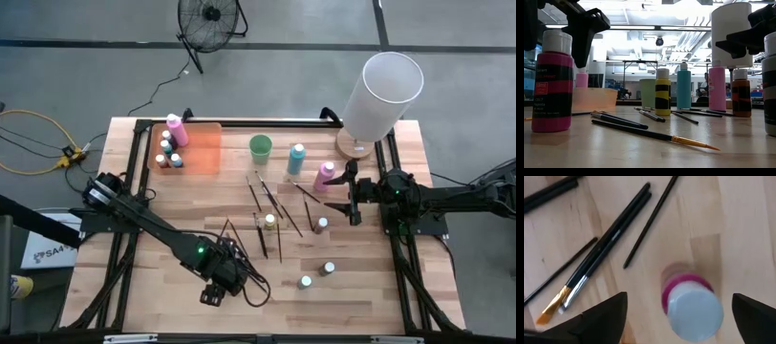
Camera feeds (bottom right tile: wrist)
<question>What distance is the magenta bottle @ (x=691, y=307) from the camera at? Give it in centimetres. A rough figure will do.</question>
<answer>8 cm</answer>
